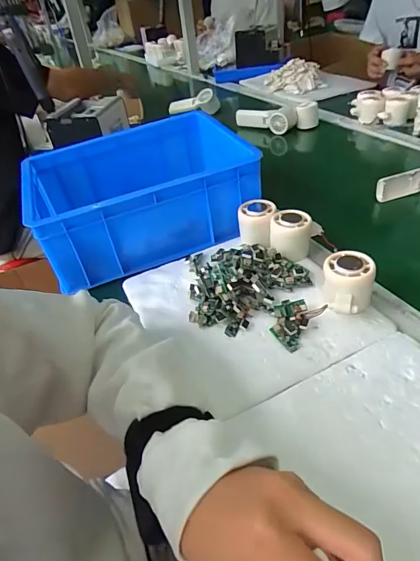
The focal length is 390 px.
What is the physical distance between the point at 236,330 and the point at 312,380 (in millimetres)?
104

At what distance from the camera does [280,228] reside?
54.2cm

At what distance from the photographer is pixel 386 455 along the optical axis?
330 millimetres

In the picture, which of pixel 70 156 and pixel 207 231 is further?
pixel 70 156

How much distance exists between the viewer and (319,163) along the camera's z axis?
1045 mm

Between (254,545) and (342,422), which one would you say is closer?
(254,545)

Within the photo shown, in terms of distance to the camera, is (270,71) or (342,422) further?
(270,71)

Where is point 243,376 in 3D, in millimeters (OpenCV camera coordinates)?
(35, 100, 408)

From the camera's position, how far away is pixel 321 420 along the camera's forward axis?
0.364 m

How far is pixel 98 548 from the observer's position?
12.92 inches

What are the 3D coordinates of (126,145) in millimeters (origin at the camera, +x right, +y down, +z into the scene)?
(-148, -241, 694)

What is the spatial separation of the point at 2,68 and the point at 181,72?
1026 millimetres

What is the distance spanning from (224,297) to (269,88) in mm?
1073

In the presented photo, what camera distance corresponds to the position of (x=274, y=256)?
527 mm

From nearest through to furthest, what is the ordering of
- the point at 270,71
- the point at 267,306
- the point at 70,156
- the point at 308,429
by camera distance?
the point at 308,429
the point at 267,306
the point at 70,156
the point at 270,71

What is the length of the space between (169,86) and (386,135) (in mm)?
1424

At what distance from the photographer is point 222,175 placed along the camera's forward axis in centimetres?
55.2

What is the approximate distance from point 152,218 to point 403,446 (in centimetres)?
40.1

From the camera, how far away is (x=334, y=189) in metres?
1.040

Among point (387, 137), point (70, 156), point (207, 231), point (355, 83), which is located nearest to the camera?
point (207, 231)

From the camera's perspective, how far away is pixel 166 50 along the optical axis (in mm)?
1876

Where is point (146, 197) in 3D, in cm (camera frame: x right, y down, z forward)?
(-8.5, -11.2, 52.2)

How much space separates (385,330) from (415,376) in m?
0.063
